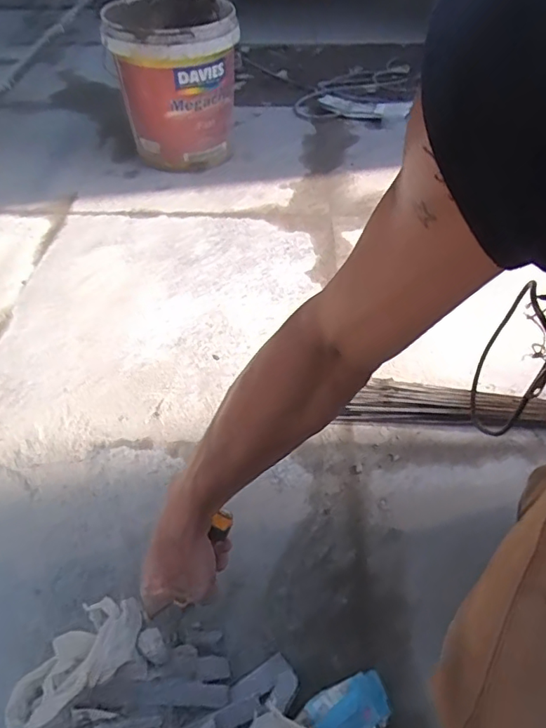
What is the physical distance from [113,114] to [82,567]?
1248mm

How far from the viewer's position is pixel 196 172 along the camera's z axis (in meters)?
1.225

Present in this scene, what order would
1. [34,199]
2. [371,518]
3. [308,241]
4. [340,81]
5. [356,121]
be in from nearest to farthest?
[371,518], [308,241], [34,199], [356,121], [340,81]

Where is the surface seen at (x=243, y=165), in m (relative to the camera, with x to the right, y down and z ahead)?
(-0.072, -0.483, 1.216)

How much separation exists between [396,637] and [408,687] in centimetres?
4.8

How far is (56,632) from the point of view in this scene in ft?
1.882

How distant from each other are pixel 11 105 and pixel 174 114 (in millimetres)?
553

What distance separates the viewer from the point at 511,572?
13.72 inches

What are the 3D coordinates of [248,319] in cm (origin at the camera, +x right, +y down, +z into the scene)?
(-4.3, -8.1, 90.6)

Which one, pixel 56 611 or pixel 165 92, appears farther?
pixel 165 92

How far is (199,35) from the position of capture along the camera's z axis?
975 mm

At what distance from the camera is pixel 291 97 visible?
148.5 centimetres

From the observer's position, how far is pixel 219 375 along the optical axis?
2.691ft

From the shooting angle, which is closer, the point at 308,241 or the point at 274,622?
the point at 274,622

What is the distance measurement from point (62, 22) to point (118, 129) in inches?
27.74

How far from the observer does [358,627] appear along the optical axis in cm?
57.7

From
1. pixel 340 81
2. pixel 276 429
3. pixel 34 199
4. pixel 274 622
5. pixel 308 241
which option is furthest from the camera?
pixel 340 81

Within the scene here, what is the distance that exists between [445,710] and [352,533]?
314 mm

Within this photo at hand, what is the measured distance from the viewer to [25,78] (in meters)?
1.428

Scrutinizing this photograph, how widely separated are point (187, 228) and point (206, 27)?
0.389 m

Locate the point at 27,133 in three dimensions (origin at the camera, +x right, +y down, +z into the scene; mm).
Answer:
(-642, -604, 1310)

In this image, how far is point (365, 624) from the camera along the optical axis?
1.899 feet
